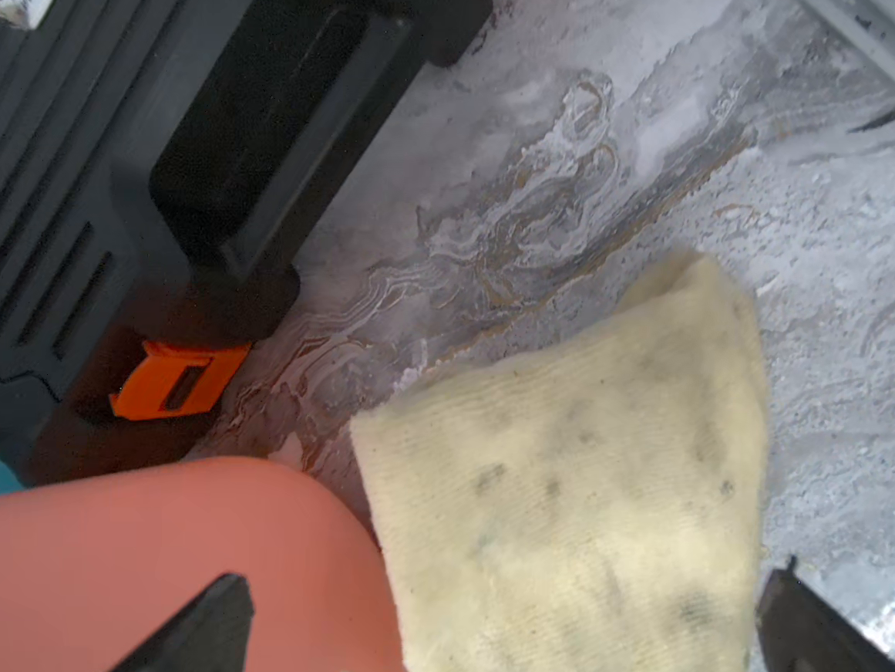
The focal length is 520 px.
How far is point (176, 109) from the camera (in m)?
0.19
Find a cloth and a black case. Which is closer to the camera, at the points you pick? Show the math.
Cloth: at (564, 474), depth ≈ 16.0 cm
Black case: at (92, 172), depth ≈ 19.4 cm
Compare the depths: 16.0 < 19.4
Closer to the camera: cloth
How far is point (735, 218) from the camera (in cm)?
19.8
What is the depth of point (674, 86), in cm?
20.6
